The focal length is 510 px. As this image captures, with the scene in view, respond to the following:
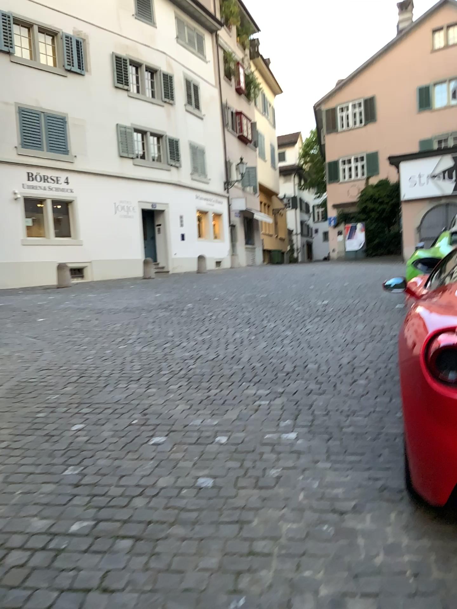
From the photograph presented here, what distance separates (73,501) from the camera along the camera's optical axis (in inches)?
103

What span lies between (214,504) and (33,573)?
857 mm

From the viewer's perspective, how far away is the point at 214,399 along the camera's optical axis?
13.7ft

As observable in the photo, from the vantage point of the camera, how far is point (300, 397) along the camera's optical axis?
409 cm

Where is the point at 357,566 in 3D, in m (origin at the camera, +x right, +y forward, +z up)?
(0.51, 1.98, -1.05)

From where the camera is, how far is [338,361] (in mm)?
4992

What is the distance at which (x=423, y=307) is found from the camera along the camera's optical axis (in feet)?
7.29

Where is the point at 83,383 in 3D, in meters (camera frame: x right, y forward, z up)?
(-1.38, 4.86, -0.81)

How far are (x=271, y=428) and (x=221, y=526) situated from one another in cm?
120

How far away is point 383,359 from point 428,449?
310cm

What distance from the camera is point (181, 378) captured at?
486 centimetres

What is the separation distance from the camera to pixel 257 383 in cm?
456

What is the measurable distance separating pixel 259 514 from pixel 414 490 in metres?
0.71

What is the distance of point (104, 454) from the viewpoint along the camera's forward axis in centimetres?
321

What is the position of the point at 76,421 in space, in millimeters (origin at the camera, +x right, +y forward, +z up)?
(-1145, 3846, -933)

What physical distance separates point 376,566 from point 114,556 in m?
1.07

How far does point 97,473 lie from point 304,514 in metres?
1.24

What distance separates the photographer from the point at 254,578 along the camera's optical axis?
6.41ft
